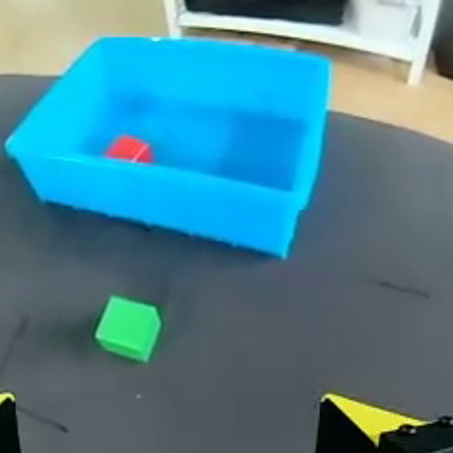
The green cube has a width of 37 mm.
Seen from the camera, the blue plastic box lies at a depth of 384 mm.
